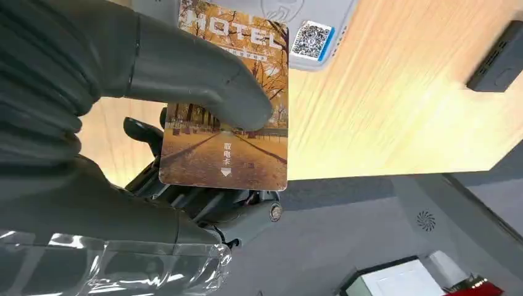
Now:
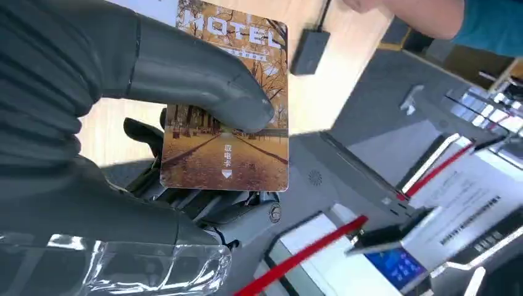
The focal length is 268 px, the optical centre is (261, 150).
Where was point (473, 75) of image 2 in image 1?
out of view
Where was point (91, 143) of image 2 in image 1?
hidden
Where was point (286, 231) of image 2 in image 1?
[368, 269]
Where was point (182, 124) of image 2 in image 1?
moved
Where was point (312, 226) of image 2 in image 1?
[403, 271]
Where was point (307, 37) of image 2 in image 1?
[519, 32]
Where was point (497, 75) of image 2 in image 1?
out of view
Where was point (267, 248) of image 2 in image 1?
[345, 283]
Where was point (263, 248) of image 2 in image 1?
[340, 282]
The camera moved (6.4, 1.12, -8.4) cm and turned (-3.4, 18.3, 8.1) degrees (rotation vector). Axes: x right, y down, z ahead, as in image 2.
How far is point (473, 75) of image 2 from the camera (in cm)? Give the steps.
In image 1: out of view, so can't triangulate
Estimated depth ≈ 200.8 cm
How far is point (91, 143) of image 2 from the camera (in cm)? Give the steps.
In image 1: hidden, so can't triangulate
Estimated depth ≈ 26.5 cm
